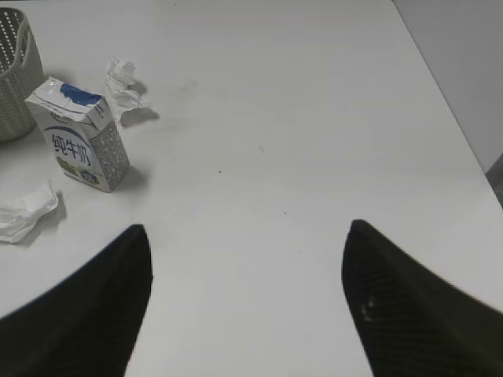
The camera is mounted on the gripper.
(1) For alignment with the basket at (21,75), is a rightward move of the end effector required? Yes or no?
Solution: no
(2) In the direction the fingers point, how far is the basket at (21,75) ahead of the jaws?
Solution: 0.356 metres
